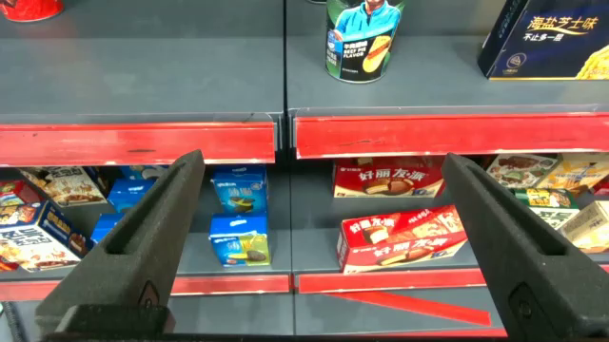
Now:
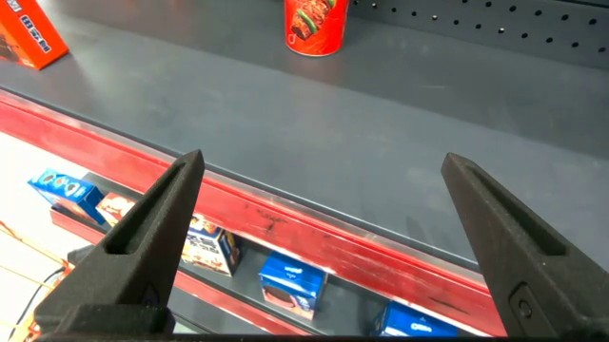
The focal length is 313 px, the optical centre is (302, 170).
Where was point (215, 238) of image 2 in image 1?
[35, 224]
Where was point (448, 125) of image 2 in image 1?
[161, 40]
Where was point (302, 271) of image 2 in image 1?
hidden
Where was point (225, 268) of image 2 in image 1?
[71, 256]
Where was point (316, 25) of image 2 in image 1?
out of view
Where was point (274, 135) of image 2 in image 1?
out of view
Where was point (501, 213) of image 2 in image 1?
on the gripper
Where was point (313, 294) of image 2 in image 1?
hidden
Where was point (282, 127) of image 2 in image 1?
out of view
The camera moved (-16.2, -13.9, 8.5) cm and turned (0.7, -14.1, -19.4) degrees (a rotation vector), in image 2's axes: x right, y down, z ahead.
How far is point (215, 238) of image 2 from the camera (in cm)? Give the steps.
Same point in image 1: (35, 224)
Lens distortion: small
With the camera's turn undone = (35, 224) rotated by (-0.7, 14.1, 19.4) degrees = (143, 153)
Disparity in y = 153 − 238 = -85 px
Pixels from centre = 153 − 170 = -17 px
Depth = (focal length × move down − pixels from centre × move ahead) ÷ disparity = (313 × (-13.9) − (-17) × 8.5) ÷ (-85) = (-4350.7 − (-144.5)) ÷ (-85) = -4206.2 ÷ (-85) = 49.5 cm
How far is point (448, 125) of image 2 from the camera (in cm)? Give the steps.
Same point in image 1: (161, 40)
Lens distortion: small
With the camera's turn undone = (161, 40) rotated by (-0.7, 14.1, 19.4) degrees = (291, 27)
Disparity in x = 291 − 448 = -157 px
Pixels from centre = 291 − 302 = -11 px
Depth = (focal length × move right − pixels from centre × move ahead) ÷ disparity = (313 × (-16.2) − (-11) × 8.5) ÷ (-157) = (-5070.6 − (-93.5)) ÷ (-157) = -4977.1 ÷ (-157) = 31.7 cm
